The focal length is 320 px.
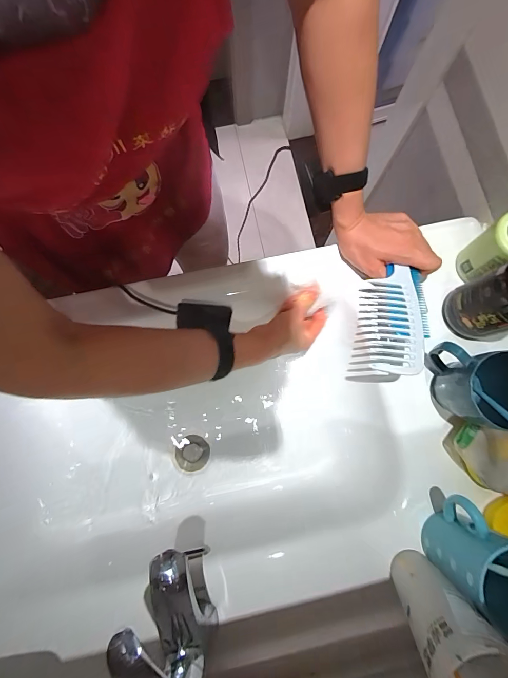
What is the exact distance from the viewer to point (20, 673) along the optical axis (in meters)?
0.427

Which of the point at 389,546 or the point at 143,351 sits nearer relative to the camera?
the point at 143,351

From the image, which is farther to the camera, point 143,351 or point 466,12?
point 466,12

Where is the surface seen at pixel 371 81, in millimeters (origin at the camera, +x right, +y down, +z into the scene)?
(119, -260, 322)

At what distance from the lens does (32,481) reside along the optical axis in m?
0.521

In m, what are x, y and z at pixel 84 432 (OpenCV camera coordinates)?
(-0.299, 0.164, 0.560)

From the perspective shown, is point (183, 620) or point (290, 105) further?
point (290, 105)

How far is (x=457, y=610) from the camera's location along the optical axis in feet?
0.950

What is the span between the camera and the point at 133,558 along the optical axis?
0.503 m

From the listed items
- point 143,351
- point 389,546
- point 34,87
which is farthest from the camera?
point 389,546

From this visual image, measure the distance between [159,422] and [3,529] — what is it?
268mm

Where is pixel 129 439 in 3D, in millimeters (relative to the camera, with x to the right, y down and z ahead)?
(-216, 174, 549)

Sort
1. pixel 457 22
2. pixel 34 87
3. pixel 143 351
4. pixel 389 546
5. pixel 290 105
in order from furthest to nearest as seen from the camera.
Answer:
pixel 290 105 → pixel 457 22 → pixel 389 546 → pixel 143 351 → pixel 34 87

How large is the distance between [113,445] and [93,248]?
1.072ft

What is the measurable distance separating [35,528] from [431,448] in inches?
23.93

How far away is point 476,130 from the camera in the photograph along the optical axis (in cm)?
45.6

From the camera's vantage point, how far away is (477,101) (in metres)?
0.446

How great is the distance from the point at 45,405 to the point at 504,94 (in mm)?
831

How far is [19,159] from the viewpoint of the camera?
0.208m

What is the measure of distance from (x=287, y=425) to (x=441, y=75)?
2.012ft

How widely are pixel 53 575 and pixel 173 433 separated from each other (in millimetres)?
262

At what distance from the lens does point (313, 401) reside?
0.540 metres

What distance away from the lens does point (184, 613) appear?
32.6 cm
